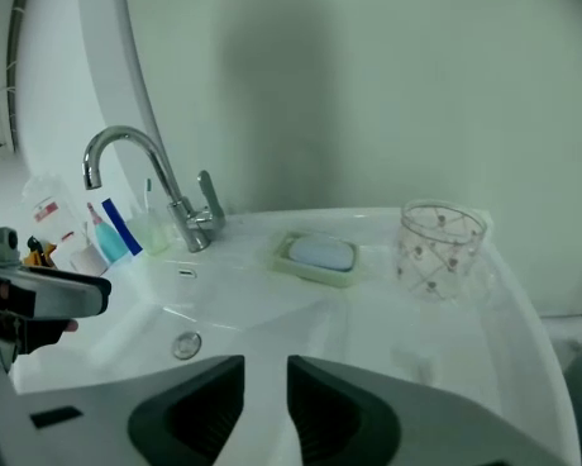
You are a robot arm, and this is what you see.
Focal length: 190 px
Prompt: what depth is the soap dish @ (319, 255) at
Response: 24.7 cm

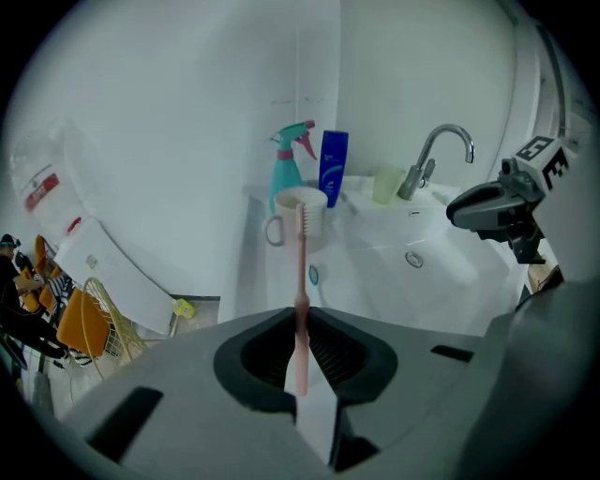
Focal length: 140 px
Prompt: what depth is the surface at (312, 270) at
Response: 21.0 cm

